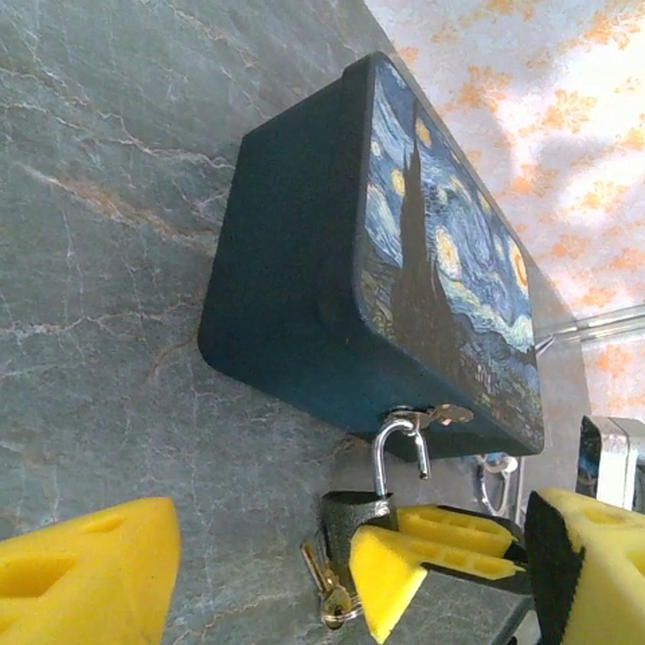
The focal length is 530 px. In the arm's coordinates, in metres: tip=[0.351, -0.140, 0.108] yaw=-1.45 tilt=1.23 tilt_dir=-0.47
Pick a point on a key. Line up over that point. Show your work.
Key: at (327, 594)
Where the gripper would land: (61, 538)
Offset right in the image ~ 0.115 m
Offset up in the image ~ -0.016 m
Image right, in the arm's axes = (cos(yaw), sin(yaw)) = (cos(-1.45), sin(-1.45)) = (0.121, -0.993)
Image up, in the arm's axes = (-sin(yaw), cos(yaw)) = (0.993, 0.121)
Move = offset right * image right + offset up * image up = 0.115 * (0.121, -0.993) + (-0.016) * (0.993, 0.121) = (-0.002, -0.116) m
Target = tip + move = (0.351, -0.140) + (-0.002, -0.116) = (0.349, -0.256) m
Length of the move = sqrt((-0.002)**2 + (-0.116)**2) = 0.116 m
Lined up before moving (within 0.02 m)? 0.116 >= 0.02, so no
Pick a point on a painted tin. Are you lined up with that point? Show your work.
Painted tin: at (290, 296)
Where the gripper would land: (61, 538)
Offset right in the image ~ 0.032 m
Offset up in the image ~ 0.074 m
Image right, in the arm's axes = (cos(yaw), sin(yaw)) = (cos(-1.45), sin(-1.45)) = (0.121, -0.993)
Image up, in the arm's axes = (-sin(yaw), cos(yaw)) = (0.993, 0.121)
Move = offset right * image right + offset up * image up = 0.032 * (0.121, -0.993) + 0.074 * (0.993, 0.121) = (0.077, -0.023) m
Target = tip + move = (0.351, -0.140) + (0.077, -0.023) = (0.428, -0.163) m
Length of the move = sqrt(0.077**2 + (-0.023)**2) = 0.080 m
Lined up (within 0.02 m)? 0.080 >= 0.02, so no
